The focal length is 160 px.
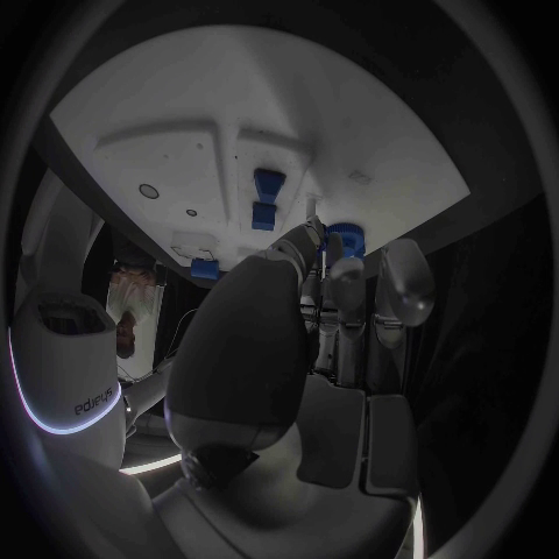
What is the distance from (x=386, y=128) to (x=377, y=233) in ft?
0.426

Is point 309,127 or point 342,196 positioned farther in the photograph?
point 342,196

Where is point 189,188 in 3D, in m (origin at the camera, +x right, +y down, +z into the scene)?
(-0.087, -0.069, 0.124)

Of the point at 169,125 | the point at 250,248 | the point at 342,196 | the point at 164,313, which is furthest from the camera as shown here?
the point at 164,313

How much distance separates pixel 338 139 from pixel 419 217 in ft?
0.440

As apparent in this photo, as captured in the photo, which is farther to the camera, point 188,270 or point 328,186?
point 188,270

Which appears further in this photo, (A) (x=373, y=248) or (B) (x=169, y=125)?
(A) (x=373, y=248)

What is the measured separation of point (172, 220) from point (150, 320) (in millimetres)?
1991

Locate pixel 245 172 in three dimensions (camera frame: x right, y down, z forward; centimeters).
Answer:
(-2.9, -6.7, 11.1)

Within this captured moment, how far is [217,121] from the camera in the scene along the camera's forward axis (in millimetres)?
80

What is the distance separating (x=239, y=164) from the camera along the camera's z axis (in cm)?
10.4

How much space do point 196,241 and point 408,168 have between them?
0.268 m

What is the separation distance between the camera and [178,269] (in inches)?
18.40

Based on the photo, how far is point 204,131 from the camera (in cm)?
7.8

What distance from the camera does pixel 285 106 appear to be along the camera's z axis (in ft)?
0.241

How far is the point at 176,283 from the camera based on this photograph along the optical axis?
5.166 ft

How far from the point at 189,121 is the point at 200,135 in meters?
0.015

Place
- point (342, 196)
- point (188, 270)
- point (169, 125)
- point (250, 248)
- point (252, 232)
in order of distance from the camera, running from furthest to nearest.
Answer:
1. point (188, 270)
2. point (250, 248)
3. point (252, 232)
4. point (342, 196)
5. point (169, 125)

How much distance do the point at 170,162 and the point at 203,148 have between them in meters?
0.034

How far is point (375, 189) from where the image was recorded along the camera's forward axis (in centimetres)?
12.3

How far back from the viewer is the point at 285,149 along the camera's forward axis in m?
0.092

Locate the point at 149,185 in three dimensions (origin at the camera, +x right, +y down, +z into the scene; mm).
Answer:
(-129, -74, 112)

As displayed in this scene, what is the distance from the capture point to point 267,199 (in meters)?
0.114
